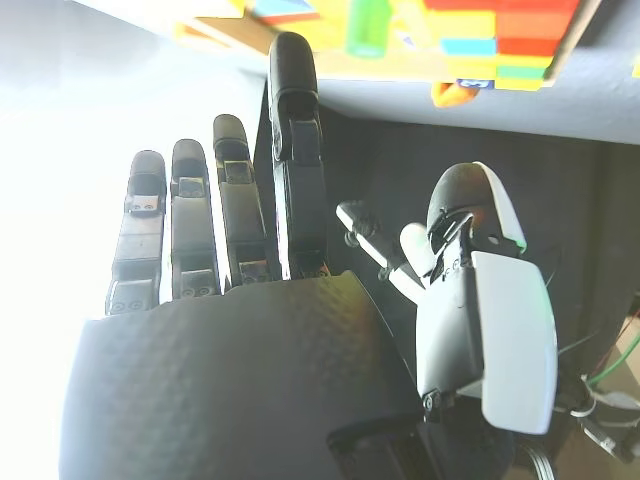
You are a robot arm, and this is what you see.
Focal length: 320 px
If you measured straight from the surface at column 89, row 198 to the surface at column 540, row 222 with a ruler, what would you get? 90 cm
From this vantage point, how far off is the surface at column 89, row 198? 39 cm
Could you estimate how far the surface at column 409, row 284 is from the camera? 37 cm
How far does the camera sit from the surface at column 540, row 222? 75 cm
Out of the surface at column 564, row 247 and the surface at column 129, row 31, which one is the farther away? the surface at column 564, row 247
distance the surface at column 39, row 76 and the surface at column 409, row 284 45 cm
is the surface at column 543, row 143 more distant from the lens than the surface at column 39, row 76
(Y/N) Y
